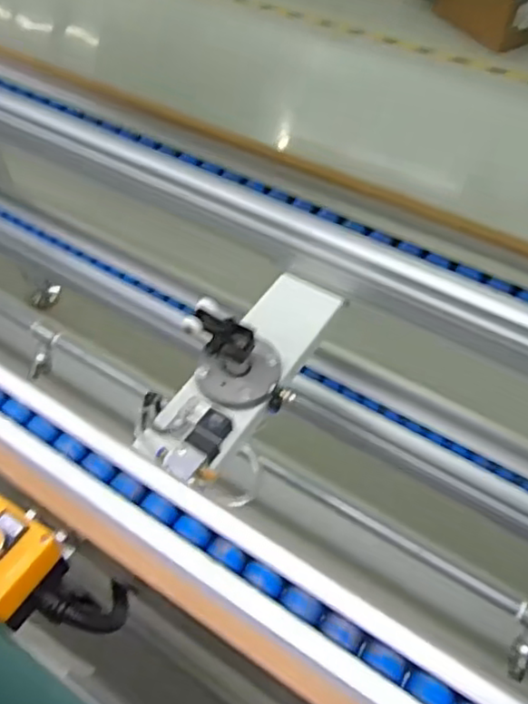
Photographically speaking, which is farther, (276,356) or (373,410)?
(373,410)

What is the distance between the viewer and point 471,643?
3.308ft

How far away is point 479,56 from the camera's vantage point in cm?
256.5

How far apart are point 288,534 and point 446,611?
0.268m

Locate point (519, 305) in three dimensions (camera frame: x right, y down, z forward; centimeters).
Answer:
(29.2, -5.4, 74.2)

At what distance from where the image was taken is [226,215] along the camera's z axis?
956 millimetres

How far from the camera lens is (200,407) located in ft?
2.450

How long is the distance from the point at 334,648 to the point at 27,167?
1224mm

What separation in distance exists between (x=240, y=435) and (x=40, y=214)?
93.7cm

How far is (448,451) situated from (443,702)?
55.5cm

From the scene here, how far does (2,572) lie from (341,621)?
0.278 metres

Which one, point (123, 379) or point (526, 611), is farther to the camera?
point (123, 379)

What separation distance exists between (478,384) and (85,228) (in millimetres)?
923

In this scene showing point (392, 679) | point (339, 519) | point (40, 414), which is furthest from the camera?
point (339, 519)

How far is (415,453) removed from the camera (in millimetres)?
1035

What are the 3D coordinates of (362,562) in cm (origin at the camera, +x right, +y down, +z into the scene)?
(15.9, 33.9, 106.4)

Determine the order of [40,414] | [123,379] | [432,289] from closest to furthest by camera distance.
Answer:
1. [40,414]
2. [432,289]
3. [123,379]

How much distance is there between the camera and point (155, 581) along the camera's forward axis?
0.568 m

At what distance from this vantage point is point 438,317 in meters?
0.797

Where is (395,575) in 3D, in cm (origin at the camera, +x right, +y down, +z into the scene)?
(20.7, 35.3, 104.4)

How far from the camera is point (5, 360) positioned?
4.932ft

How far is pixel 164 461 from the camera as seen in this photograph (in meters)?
0.703

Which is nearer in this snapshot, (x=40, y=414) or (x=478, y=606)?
(x=40, y=414)
